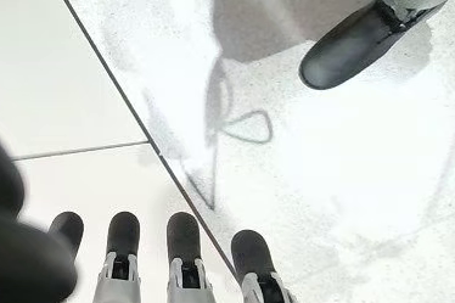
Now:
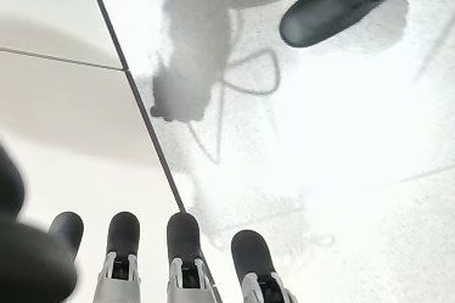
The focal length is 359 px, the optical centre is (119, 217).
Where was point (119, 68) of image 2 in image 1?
[144, 141]
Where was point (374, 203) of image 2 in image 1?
[448, 236]
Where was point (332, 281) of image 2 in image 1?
out of view
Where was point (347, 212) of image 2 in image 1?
[419, 249]
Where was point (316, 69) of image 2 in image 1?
[349, 107]
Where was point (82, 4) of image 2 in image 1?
[100, 88]
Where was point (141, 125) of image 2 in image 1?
[176, 193]
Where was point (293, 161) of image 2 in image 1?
[345, 203]
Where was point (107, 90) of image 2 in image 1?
[138, 165]
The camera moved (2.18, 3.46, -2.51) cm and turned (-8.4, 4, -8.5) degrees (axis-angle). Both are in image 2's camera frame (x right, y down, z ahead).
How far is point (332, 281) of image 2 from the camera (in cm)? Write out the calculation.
In image 1: out of view, so can't triangulate
Estimated depth ≈ 57.5 cm
